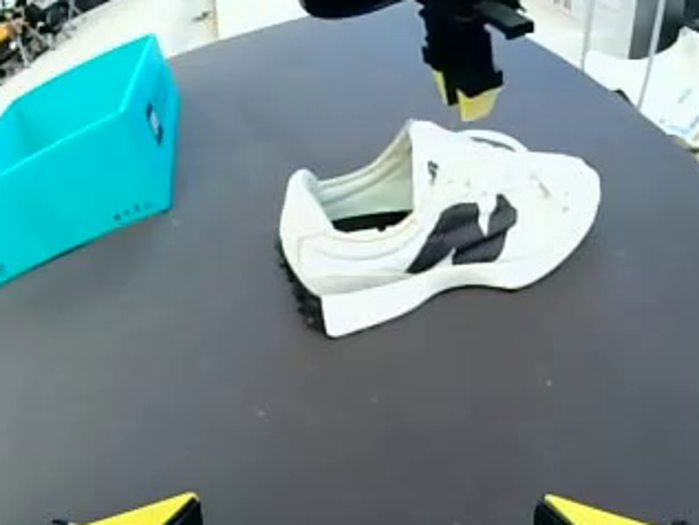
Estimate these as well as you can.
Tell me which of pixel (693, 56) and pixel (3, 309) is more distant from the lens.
pixel (693, 56)
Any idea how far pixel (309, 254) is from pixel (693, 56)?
64.6 inches
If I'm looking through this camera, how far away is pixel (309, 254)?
12.6 inches
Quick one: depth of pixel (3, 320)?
17.8 inches
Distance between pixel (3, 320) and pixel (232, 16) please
177.6 inches
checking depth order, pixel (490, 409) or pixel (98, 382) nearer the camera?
pixel (490, 409)
